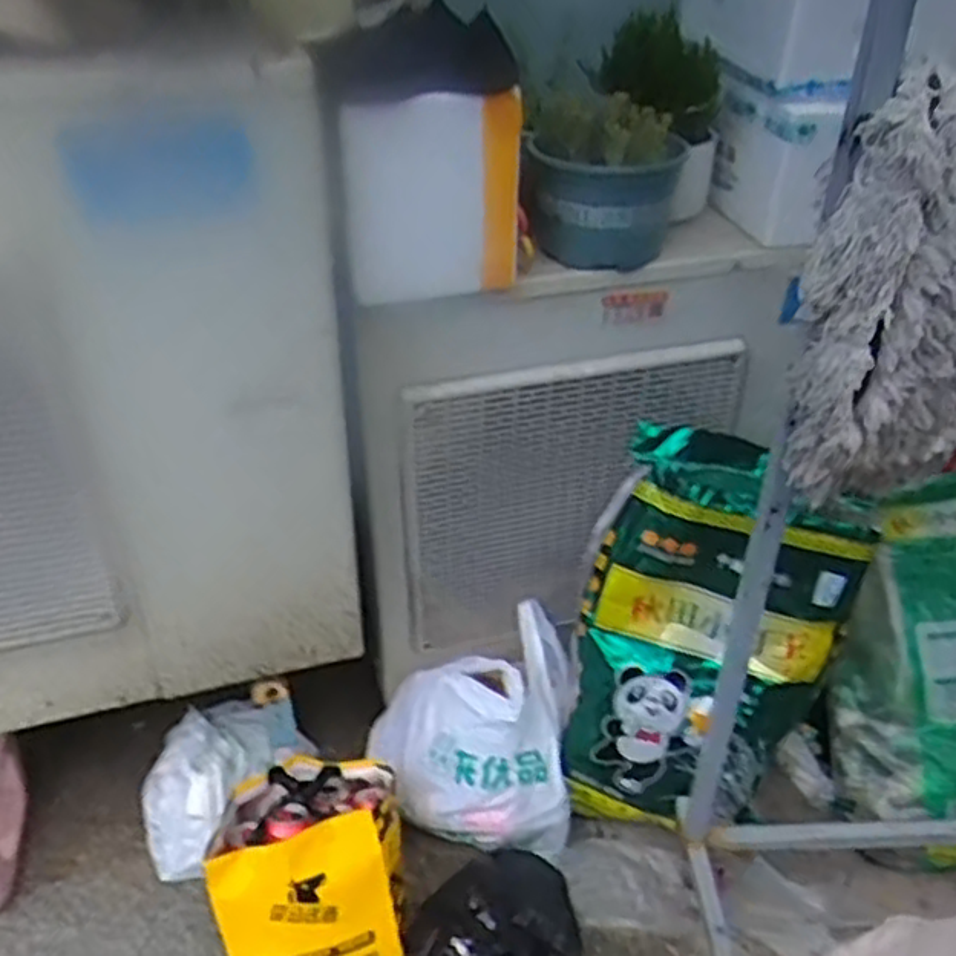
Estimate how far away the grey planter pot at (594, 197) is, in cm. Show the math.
Opposite edges: (520, 196), (673, 196)
True size ≈ 21.1 cm
Size in the image = 673 − 520 = 153 px
Focal length ≈ 900 px
Depth = focal length × true size / size in the image = 900 × 21.1 / 153 = 124.1 cm
